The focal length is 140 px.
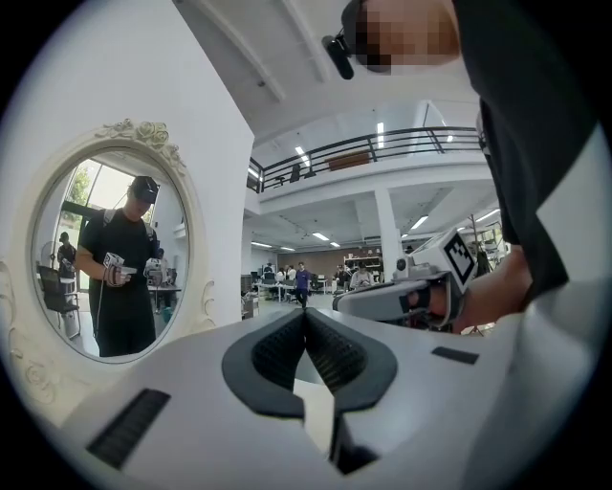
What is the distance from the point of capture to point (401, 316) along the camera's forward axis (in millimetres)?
129

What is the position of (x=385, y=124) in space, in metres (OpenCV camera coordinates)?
(2.279, -3.343, 3.077)

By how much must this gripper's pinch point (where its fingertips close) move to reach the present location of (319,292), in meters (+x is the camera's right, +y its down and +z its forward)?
(0.527, 1.752, 4.968)

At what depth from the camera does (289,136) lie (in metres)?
3.627

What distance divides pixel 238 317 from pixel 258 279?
4.694 m

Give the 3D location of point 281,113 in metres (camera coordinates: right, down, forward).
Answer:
(-0.641, -3.533, 3.116)

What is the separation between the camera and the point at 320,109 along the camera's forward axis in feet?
9.420

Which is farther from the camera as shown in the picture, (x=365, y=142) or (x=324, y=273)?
(x=324, y=273)

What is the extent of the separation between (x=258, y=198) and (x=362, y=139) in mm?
2566

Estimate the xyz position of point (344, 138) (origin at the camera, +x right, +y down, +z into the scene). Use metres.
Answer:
(1.128, -2.991, 3.510)

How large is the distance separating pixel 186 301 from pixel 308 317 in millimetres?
448

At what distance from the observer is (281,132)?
333.5 centimetres

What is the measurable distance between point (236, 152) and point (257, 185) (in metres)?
2.758

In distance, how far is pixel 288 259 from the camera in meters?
5.275

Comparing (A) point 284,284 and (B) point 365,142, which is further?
(A) point 284,284

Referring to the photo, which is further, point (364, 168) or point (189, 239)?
point (364, 168)

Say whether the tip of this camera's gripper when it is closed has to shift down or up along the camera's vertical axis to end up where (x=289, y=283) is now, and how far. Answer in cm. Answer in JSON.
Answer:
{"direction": "down", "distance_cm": 139.0}

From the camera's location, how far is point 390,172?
204.0 cm

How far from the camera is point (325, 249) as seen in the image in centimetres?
508.4

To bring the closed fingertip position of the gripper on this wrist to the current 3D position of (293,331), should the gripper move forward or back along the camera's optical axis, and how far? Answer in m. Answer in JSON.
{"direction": "back", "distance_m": 0.022}

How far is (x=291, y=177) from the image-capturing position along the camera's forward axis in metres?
3.058

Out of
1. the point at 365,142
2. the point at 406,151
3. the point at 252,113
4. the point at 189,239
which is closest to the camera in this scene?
the point at 189,239

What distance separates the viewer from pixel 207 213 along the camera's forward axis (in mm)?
460

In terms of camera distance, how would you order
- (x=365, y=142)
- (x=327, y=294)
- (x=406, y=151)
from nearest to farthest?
(x=406, y=151) < (x=365, y=142) < (x=327, y=294)

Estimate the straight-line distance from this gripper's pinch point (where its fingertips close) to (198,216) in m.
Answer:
0.476

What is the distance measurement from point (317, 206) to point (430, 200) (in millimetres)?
2696

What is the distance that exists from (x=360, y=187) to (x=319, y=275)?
11.701 ft
